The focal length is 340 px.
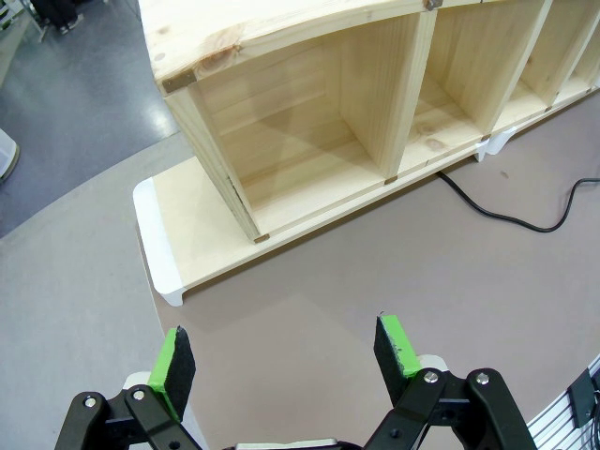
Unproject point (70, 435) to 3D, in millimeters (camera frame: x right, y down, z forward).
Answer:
(-65, 58, 67)

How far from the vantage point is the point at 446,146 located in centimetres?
45.3

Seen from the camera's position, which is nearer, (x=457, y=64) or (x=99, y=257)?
(x=457, y=64)

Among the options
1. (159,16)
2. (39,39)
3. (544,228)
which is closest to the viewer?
(159,16)

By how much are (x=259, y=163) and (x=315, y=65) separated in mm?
165

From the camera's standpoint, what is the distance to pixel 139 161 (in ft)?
5.192

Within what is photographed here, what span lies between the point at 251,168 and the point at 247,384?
29.9 cm

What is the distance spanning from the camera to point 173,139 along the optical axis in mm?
1606

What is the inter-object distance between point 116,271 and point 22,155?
1.330 m

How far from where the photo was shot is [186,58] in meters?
0.182

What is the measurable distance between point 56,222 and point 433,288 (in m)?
1.848

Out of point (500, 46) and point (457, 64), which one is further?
point (457, 64)

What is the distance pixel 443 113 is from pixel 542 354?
401 millimetres

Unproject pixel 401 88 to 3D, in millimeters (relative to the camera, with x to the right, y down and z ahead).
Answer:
(98, -136, 299)

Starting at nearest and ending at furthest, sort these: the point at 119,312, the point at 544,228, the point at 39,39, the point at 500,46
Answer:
the point at 500,46, the point at 544,228, the point at 119,312, the point at 39,39

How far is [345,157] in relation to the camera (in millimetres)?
464

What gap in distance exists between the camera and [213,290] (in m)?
0.478

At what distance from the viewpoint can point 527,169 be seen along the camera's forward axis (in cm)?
50.4

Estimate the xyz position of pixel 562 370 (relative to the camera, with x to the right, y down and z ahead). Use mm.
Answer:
(398, 214, 372)

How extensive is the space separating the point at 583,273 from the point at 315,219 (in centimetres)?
46.3

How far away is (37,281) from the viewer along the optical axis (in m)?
1.393

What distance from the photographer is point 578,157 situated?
50.4 cm
